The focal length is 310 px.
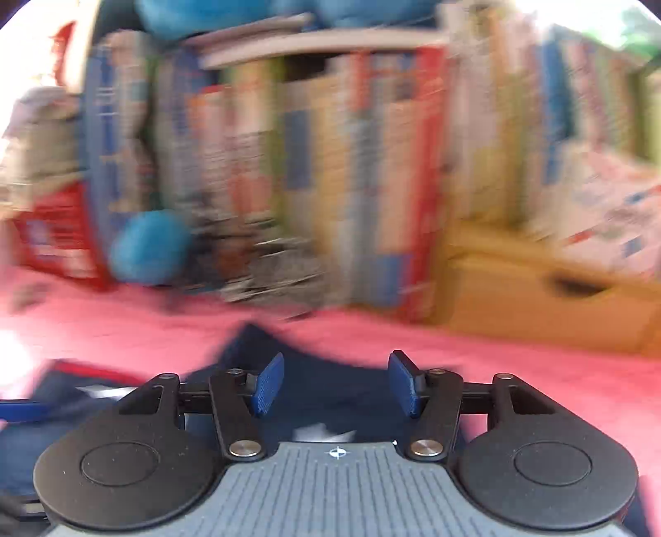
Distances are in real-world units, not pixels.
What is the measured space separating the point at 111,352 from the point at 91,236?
15.0 cm

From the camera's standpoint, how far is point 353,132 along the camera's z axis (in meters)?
0.227

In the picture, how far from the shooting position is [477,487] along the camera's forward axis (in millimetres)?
43

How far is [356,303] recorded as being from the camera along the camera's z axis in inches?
11.01

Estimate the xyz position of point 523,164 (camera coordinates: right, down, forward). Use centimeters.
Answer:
(16.5, -10.8, 22.5)

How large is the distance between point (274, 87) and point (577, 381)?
0.346 metres

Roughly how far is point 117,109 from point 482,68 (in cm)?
33.2

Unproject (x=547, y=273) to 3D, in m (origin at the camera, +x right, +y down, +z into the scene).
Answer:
(0.163, -0.009, 0.202)

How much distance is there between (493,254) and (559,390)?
4.76 inches

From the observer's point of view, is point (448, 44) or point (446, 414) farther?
point (448, 44)

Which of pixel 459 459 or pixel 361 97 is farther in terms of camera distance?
pixel 361 97

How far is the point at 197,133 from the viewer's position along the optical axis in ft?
0.776

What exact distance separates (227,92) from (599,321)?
0.383 meters

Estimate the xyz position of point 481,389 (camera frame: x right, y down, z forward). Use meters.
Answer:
(0.046, 0.034, 0.089)

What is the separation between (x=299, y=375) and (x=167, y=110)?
25.5 cm

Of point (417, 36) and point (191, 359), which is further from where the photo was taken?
point (191, 359)

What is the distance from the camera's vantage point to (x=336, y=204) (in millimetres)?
267

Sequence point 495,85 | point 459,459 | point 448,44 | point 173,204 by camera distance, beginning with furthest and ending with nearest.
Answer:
point 173,204 → point 495,85 → point 448,44 → point 459,459

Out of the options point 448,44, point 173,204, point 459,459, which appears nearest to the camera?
point 459,459

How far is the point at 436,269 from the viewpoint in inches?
9.28

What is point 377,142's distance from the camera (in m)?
0.225

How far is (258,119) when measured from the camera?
0.755 ft

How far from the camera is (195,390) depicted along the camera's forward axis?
0.085m
